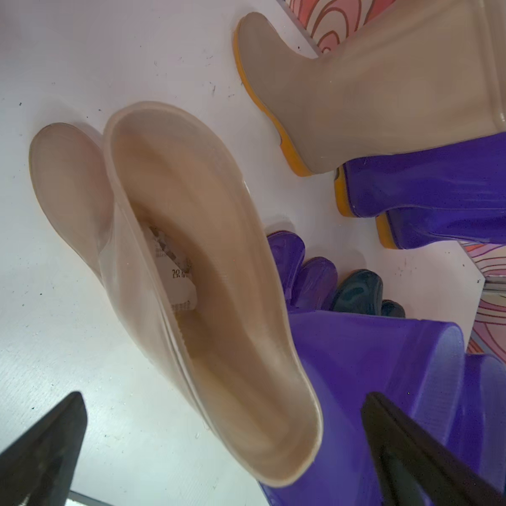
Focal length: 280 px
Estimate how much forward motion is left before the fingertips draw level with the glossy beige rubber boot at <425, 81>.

Looks like 269 mm.

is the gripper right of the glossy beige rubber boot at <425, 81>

No.

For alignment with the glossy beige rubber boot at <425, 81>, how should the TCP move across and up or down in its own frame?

It's 208 mm to the right and 101 mm up.

